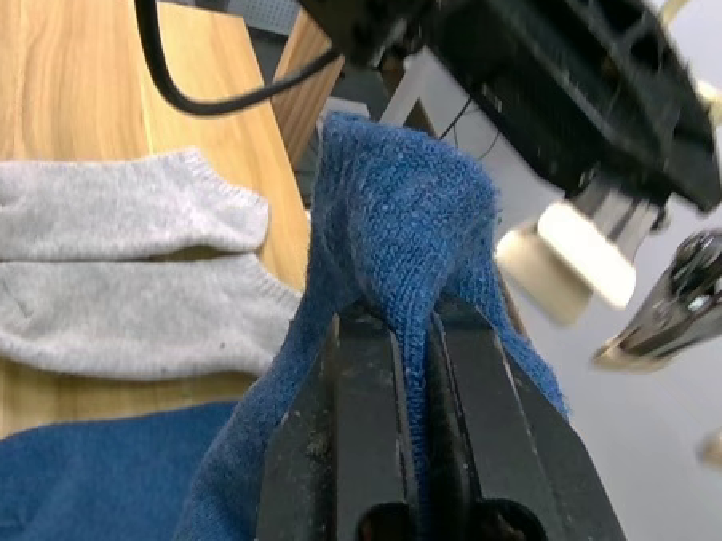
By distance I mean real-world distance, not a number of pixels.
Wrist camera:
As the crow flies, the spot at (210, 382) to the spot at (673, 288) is 0.237 metres.
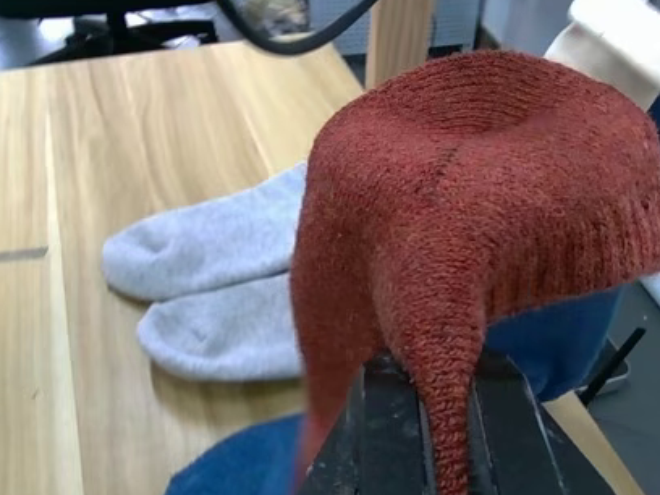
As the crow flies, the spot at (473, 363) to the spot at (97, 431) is 0.275 metres.
